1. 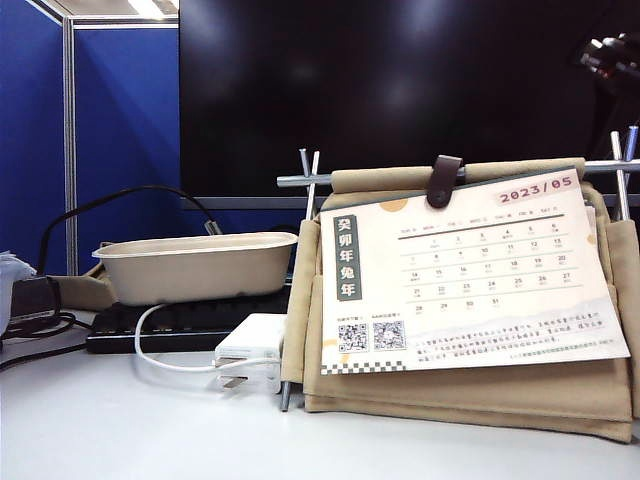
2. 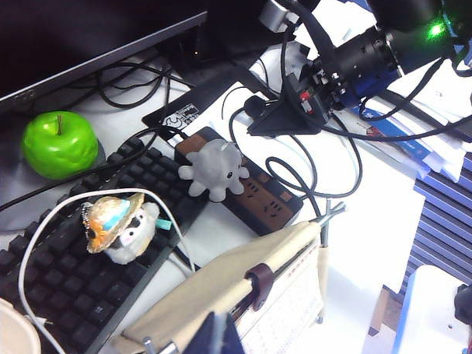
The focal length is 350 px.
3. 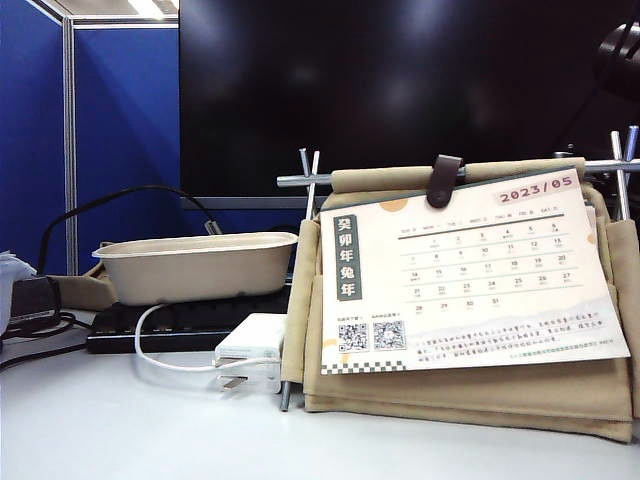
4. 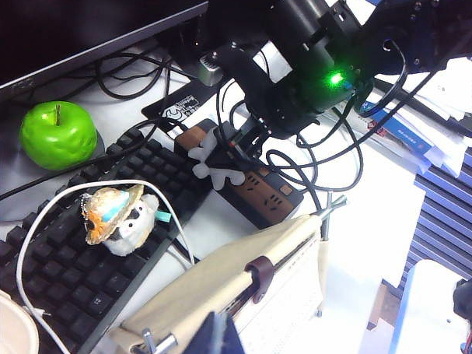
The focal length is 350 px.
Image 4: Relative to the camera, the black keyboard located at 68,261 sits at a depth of 35.1 cm.
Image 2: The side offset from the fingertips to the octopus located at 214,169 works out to 4.3 cm to the left.
